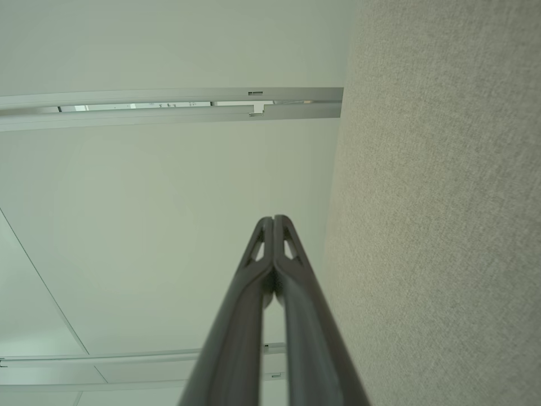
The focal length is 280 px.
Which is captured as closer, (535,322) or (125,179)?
(535,322)

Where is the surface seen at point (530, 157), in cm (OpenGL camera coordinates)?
(12.8, 2.2, -13.6)

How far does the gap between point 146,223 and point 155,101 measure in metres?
0.238

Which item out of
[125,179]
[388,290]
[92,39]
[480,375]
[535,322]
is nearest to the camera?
[535,322]

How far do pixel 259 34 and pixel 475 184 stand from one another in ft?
1.441

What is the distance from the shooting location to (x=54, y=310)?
685mm

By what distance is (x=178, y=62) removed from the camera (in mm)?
433

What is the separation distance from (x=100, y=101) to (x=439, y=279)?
1.731 ft

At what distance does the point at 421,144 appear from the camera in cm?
22.2

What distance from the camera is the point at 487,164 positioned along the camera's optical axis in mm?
162

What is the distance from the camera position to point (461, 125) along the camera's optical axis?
0.179 meters

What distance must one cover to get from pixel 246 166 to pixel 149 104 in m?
0.198

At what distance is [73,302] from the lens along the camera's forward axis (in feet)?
2.288

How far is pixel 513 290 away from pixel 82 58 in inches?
22.02

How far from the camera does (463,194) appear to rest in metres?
0.180

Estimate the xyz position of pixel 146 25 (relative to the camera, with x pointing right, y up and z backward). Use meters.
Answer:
(-0.186, 0.267, -0.405)

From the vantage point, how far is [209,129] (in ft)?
1.619

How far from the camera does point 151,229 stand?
558 mm

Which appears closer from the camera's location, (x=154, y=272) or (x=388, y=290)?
(x=388, y=290)

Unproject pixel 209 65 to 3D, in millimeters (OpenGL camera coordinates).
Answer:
(-100, 223, -447)

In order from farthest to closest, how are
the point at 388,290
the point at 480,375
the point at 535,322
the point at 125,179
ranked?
1. the point at 125,179
2. the point at 388,290
3. the point at 480,375
4. the point at 535,322

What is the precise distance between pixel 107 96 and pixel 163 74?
104 millimetres

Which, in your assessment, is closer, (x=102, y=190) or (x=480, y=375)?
(x=480, y=375)
